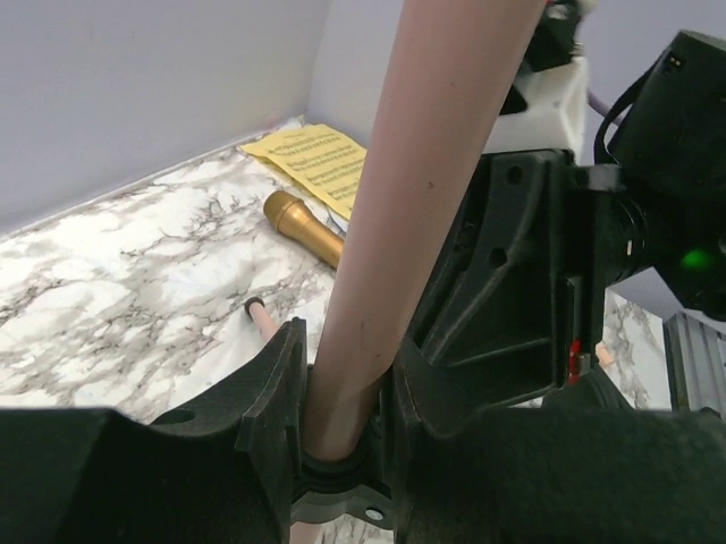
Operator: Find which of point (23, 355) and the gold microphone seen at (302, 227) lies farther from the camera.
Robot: The gold microphone seen at (302, 227), I'd say.
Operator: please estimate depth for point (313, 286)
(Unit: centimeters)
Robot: The camera is 51.3 cm from point (313, 286).
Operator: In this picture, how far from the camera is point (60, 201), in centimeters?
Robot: The camera is 47.8 cm from point (60, 201).
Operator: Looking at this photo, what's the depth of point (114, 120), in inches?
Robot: The depth is 19.2 in.
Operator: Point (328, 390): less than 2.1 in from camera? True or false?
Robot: False
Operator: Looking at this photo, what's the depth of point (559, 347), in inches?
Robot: Maybe 7.3 in.
